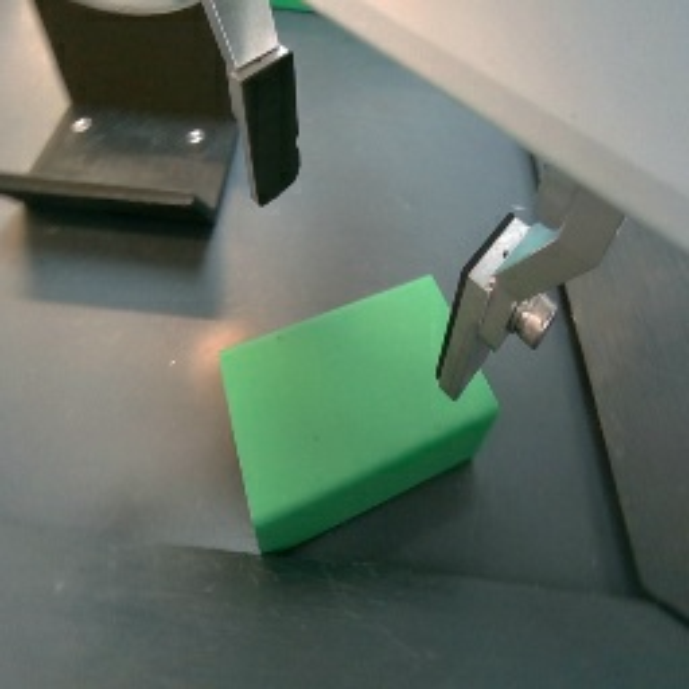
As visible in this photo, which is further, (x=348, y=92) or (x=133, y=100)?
(x=348, y=92)

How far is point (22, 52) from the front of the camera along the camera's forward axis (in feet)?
1.084

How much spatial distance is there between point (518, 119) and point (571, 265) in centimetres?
3.5

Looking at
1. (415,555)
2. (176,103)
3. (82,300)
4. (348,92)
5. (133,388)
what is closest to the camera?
(415,555)

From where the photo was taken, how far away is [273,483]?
0.483ft

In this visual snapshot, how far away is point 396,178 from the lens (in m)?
0.282

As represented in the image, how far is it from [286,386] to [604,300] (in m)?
0.168

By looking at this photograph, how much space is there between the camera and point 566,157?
0.218ft

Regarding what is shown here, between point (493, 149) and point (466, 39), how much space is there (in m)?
0.260

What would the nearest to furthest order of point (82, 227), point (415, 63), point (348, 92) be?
point (415, 63) < point (82, 227) < point (348, 92)

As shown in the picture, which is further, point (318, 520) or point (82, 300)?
point (82, 300)

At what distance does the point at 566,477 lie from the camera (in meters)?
0.192

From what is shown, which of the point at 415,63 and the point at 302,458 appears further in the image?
the point at 302,458

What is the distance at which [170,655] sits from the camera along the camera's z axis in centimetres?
11.8

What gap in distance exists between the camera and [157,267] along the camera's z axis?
23.7cm

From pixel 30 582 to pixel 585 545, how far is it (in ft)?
0.694

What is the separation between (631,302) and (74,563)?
255 mm

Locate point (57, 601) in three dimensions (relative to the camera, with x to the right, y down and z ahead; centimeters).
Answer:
(-8.8, 6.1, 13.1)

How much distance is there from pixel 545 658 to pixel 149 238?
24.3 centimetres

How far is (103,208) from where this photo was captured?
247 mm

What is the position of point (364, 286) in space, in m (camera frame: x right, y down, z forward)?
(0.016, -0.025, 0.238)

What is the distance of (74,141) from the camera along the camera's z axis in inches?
10.73

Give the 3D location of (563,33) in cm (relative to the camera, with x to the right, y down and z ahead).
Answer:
(3.3, -3.3, 6.0)
